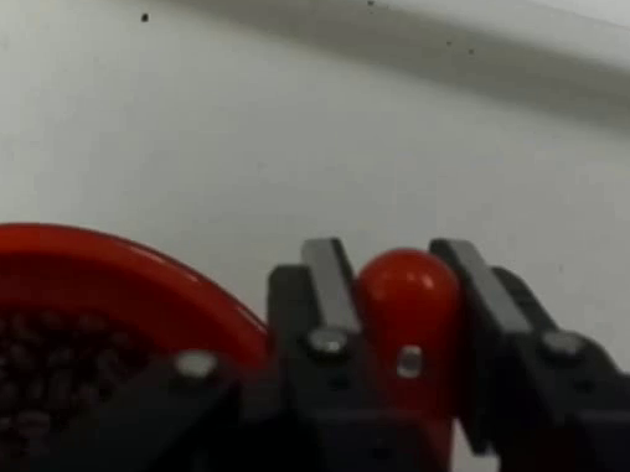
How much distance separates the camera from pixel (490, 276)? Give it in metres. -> 0.158 metres
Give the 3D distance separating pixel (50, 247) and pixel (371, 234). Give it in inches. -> 3.9 inches
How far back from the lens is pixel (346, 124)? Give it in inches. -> 10.7 inches
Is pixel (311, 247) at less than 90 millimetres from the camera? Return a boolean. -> False
